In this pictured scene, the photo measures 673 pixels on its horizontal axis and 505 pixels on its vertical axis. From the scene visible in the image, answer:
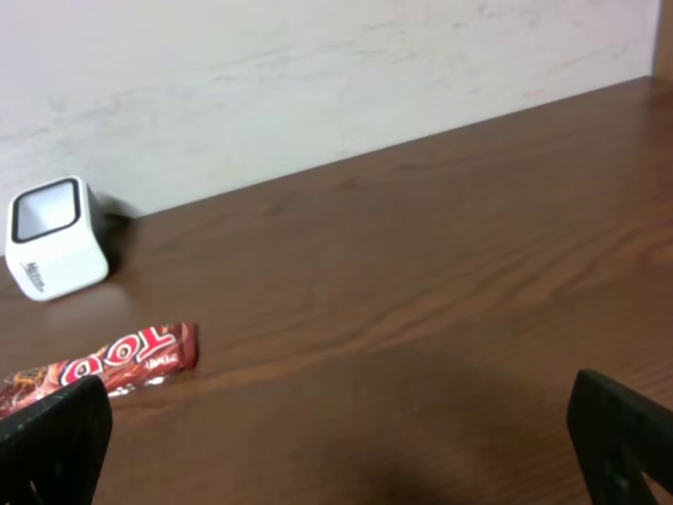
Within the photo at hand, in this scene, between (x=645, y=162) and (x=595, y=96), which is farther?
(x=595, y=96)

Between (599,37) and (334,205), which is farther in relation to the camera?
(599,37)

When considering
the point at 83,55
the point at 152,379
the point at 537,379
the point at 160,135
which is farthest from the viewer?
the point at 160,135

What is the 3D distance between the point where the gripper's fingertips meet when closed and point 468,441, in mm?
183

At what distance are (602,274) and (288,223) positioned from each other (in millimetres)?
300

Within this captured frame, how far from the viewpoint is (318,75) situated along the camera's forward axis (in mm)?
546

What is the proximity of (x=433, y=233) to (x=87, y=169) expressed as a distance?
0.429 m

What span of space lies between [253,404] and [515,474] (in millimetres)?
164

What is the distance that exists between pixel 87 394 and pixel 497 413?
9.02 inches

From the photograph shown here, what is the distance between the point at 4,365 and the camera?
40.0cm

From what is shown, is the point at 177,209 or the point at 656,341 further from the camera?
the point at 177,209

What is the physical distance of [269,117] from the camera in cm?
56.2

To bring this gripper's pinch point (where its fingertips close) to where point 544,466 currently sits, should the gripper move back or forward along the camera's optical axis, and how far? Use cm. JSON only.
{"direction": "forward", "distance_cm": 13.3}

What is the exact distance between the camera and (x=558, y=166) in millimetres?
470

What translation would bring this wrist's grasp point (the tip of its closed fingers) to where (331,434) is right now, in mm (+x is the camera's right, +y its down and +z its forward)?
(-2, 74, 176)

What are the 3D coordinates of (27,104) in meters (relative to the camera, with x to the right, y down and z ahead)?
(-0.351, -0.168, 0.508)

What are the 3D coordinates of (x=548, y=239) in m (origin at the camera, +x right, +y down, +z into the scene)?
(0.176, -0.011, 0.376)

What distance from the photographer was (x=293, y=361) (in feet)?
1.072

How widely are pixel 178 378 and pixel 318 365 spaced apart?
0.108 metres

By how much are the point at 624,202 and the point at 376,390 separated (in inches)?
11.02

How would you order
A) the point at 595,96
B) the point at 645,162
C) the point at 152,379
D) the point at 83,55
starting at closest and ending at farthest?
the point at 152,379 → the point at 645,162 → the point at 83,55 → the point at 595,96

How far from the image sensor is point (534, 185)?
0.447 m

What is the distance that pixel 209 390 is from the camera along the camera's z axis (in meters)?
0.321

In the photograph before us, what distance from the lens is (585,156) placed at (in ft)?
1.555

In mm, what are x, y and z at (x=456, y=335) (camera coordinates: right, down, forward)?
(82, 57, 312)

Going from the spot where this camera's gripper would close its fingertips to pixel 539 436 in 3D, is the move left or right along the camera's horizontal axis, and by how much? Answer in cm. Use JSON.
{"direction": "right", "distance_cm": 10.8}

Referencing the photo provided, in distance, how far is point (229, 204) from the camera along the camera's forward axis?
571 mm
